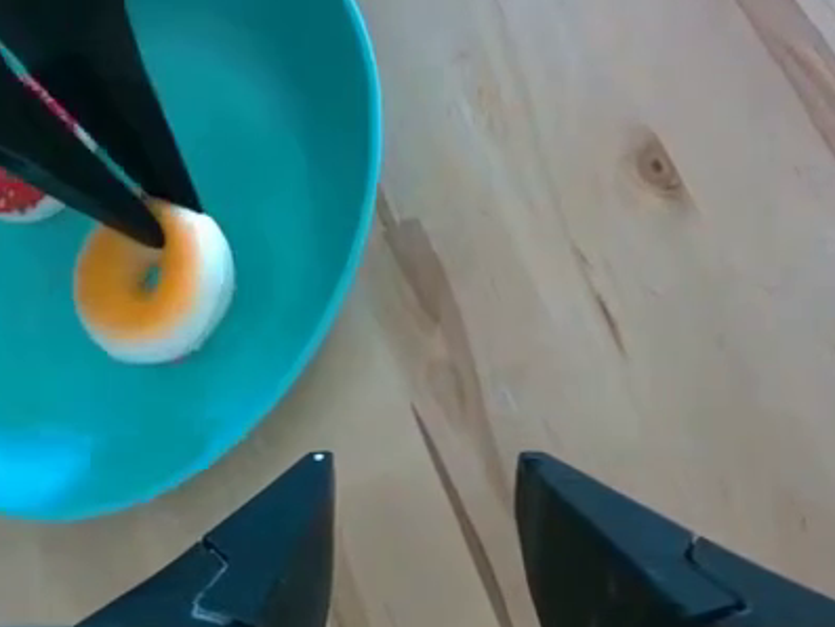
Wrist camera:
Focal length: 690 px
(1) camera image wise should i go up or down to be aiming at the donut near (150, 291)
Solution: up
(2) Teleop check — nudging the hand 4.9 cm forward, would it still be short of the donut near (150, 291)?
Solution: yes
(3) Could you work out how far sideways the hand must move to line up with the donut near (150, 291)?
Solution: 6.9 cm left
